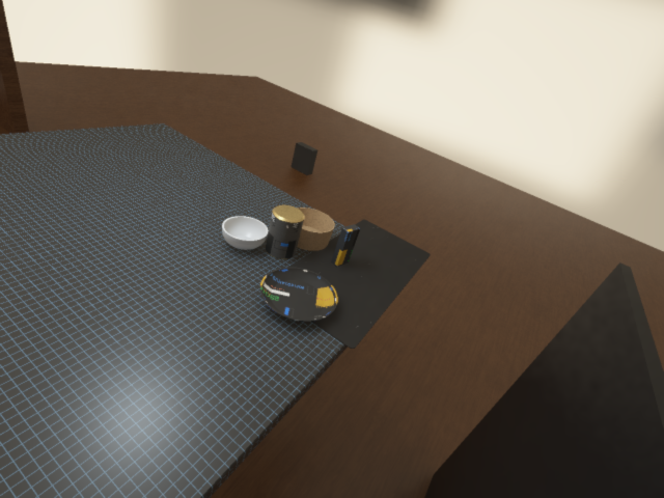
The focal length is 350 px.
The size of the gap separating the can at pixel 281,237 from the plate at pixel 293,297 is 2.1 inches.
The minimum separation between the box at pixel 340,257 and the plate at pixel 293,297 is 3.4 inches.
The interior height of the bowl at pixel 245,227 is 1.6 inches.
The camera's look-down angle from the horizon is 32°.
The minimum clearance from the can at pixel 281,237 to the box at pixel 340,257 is 3.5 inches.
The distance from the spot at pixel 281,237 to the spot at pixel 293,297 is 5.8 inches.
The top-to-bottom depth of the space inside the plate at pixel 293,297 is 0.7 inches.
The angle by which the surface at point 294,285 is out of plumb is 89°.
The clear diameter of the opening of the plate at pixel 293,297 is 6.0 inches.
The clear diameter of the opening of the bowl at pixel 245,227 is 3.8 inches.
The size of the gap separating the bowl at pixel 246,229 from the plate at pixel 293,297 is 3.3 inches.
